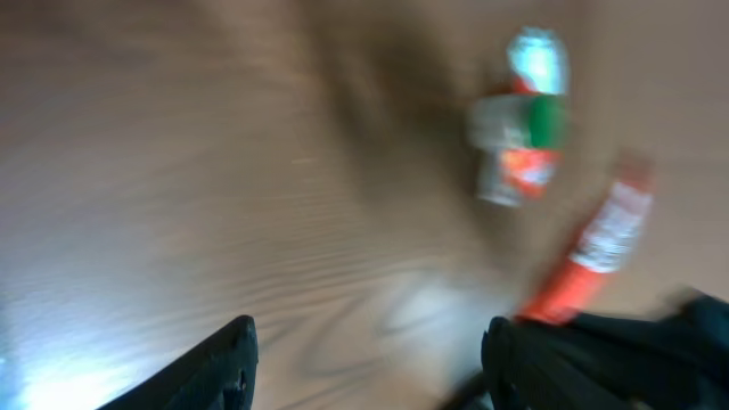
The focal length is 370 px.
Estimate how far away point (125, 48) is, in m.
0.197
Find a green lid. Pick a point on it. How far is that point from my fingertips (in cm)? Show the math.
Where the fingertips would meet: pixel (363, 336), depth: about 9.5 cm
Green lid: pixel (545, 121), depth: about 41.5 cm
Forward = object depth - fingertip depth = 41.5 - 9.5 = 32.0 cm
Right of the fingertips: about 20.1 cm
Down from the fingertips: about -12.8 cm
Total distance = sqrt(forward^2 + right^2 + down^2) = sqrt(32.0^2 + 20.1^2 + (-12.8)^2) = 39.9 cm
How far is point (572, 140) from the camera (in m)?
0.783
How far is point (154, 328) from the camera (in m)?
0.221
